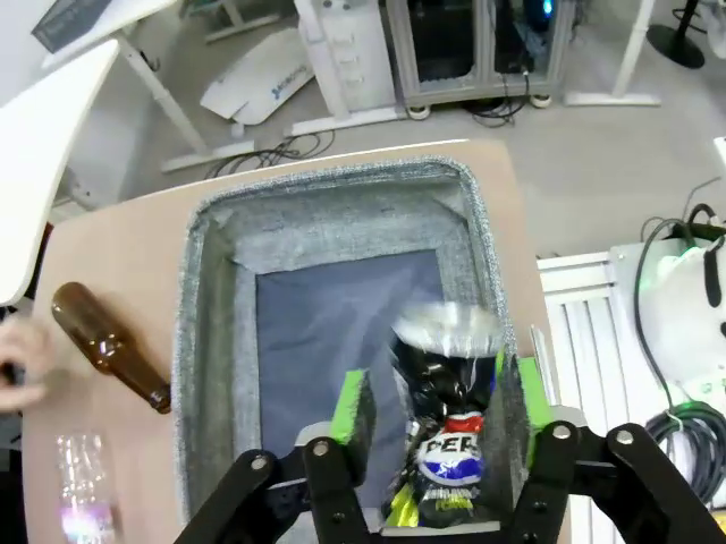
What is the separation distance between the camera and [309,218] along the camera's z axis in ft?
1.117

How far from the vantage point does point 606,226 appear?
47.00 inches

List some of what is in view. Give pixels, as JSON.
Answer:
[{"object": "crushed silver-and-dark can", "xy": [445, 436]}]

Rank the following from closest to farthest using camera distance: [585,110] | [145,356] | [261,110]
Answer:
[145,356]
[585,110]
[261,110]

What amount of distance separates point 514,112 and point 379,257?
1.347m

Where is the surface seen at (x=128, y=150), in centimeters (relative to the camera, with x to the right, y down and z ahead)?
(-112.2, -61.3, 168.5)

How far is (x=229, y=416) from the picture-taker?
31.6 centimetres

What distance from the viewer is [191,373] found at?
26.9 cm

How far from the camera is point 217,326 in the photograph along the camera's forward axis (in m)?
0.319

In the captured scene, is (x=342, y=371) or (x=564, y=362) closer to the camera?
(x=342, y=371)

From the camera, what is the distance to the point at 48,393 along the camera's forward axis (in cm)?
37.1

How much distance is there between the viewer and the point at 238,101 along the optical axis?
1595mm

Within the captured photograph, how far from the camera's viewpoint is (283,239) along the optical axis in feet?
1.161

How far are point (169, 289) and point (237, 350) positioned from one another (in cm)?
11.6

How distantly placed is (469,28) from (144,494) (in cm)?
144.1

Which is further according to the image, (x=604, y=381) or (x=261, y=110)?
(x=261, y=110)

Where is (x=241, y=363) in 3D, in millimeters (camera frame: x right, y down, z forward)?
(-104, 72, 335)
